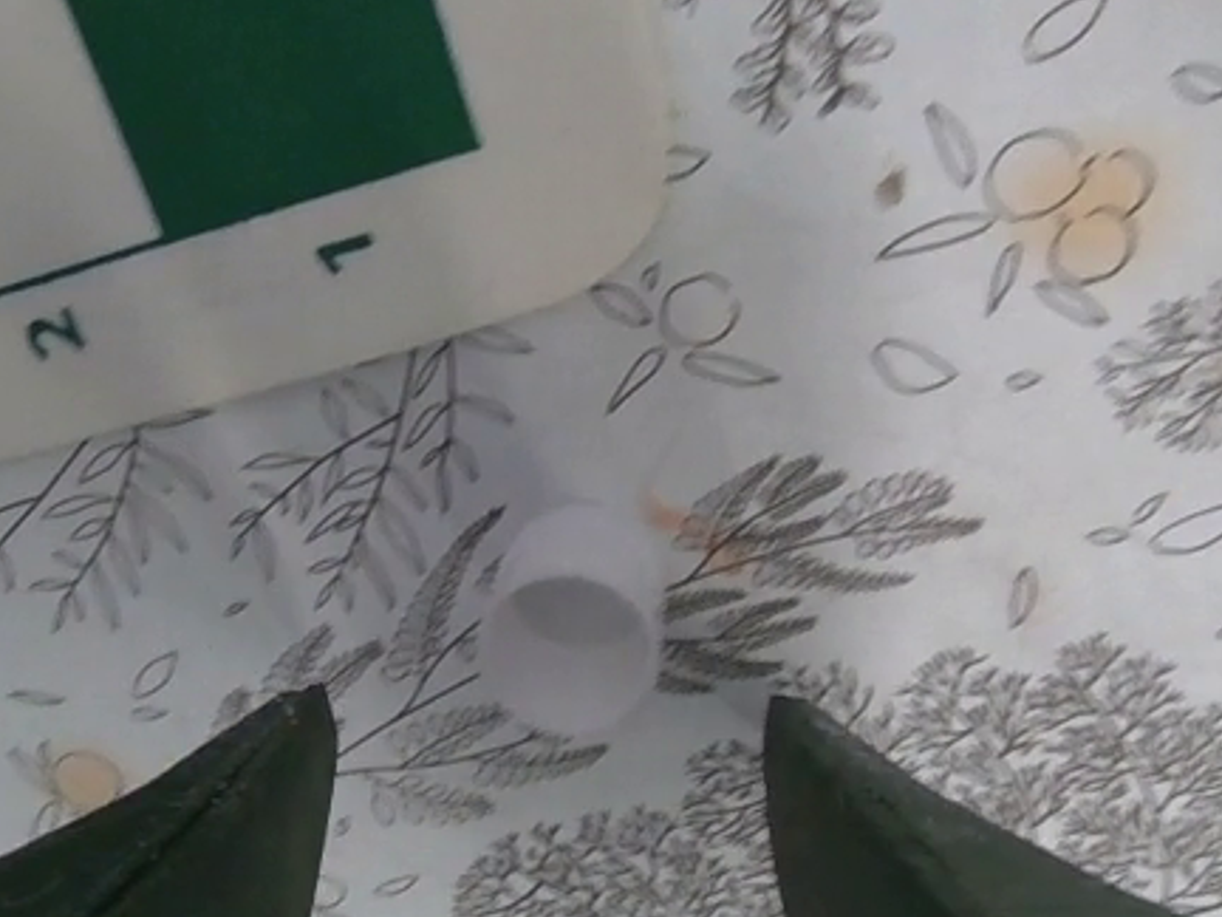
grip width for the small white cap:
2cm
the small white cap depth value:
15cm
